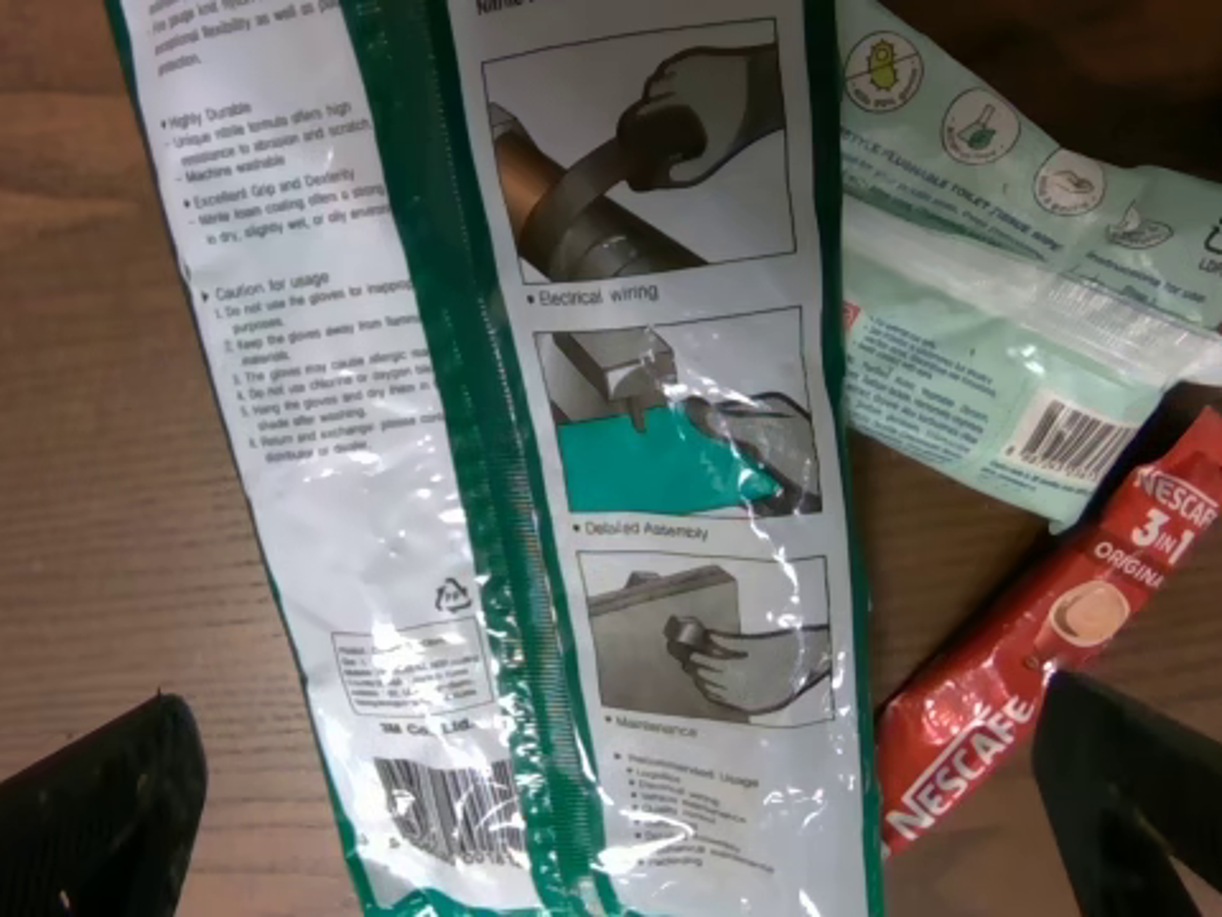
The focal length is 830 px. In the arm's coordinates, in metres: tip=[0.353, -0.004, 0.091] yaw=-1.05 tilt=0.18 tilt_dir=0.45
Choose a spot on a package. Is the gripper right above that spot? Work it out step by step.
Package: at (533, 436)
Where the gripper would land: (597, 532)
Offset right in the image ≈ -0.013 m
Offset up in the image ≈ 0.020 m
Image right, in the arm's axes = (cos(yaw), sin(yaw)) = (cos(-1.05), sin(-1.05)) = (0.498, -0.867)
Image up, in the arm's axes = (-sin(yaw), cos(yaw)) = (0.867, 0.498)
Move = offset right × image right + offset up × image up = -0.013 × (0.498, -0.867) + 0.020 × (0.867, 0.498) = (0.011, 0.021) m
Target = tip + move = (0.353, -0.004) + (0.011, 0.021) = (0.364, 0.017) m
Distance to move = √(0.011² + 0.021²) = 0.024 m
Lined up (within 0.02 m)? 0.024 ≥ 0.02, so no
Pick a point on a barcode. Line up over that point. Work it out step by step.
Barcode: at (451, 813)
Where the gripper would land: (597, 532)
Offset right in the image ≈ -0.036 m
Offset up in the image ≈ -0.079 m
Image right, in the arm's axes = (cos(yaw), sin(yaw)) = (cos(-1.05), sin(-1.05)) = (0.498, -0.867)
Image up, in the arm's axes = (-sin(yaw), cos(yaw)) = (0.867, 0.498)
Move = offset right × image right + offset up × image up = -0.036 × (0.498, -0.867) + (-0.079) × (0.867, 0.498) = (-0.086, -0.008) m
Target = tip + move = (0.353, -0.004) + (-0.086, -0.008) = (0.267, -0.012) m
Distance to move = √((-0.086)² + (-0.008)²) = 0.086 m
Already lined up (within 0.02 m)? 0.086 ≥ 0.02, so no
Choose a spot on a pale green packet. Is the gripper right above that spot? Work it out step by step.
Pale green packet: at (1045, 304)
Where the gripper would land: (597, 532)
Offset right in the image ≈ 0.085 m
Offset up in the image ≈ 0.047 m
Image right, in the arm's axes = (cos(yaw), sin(yaw)) = (cos(-1.05), sin(-1.05)) = (0.498, -0.867)
Image up, in the arm's axes = (-sin(yaw), cos(yaw)) = (0.867, 0.498)
Move = offset right × image right + offset up × image up = 0.085 × (0.498, -0.867) + 0.047 × (0.867, 0.498) = (0.083, -0.050) m
Target = tip + move = (0.353, -0.004) + (0.083, -0.050) = (0.436, -0.054) m
Distance to move = √(0.083² + (-0.050)²) = 0.097 m
Lined up (within 0.02 m)? 0.097 ≥ 0.02, so no
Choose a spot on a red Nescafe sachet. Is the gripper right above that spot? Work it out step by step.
Red Nescafe sachet: at (1067, 648)
Where the gripper would land: (597, 532)
Offset right in the image ≈ 0.109 m
Offset up in the image ≈ -0.033 m
Image right, in the arm's axes = (cos(yaw), sin(yaw)) = (cos(-1.05), sin(-1.05)) = (0.498, -0.867)
Image up, in the arm's axes = (-sin(yaw), cos(yaw)) = (0.867, 0.498)
Move = offset right × image right + offset up × image up = 0.109 × (0.498, -0.867) + (-0.033) × (0.867, 0.498) = (0.026, -0.111) m
Target = tip + move = (0.353, -0.004) + (0.026, -0.111) = (0.379, -0.115) m
Distance to move = √(0.026² + (-0.111)²) = 0.114 m
Lined up (within 0.02 m)? 0.114 ≥ 0.02, so no
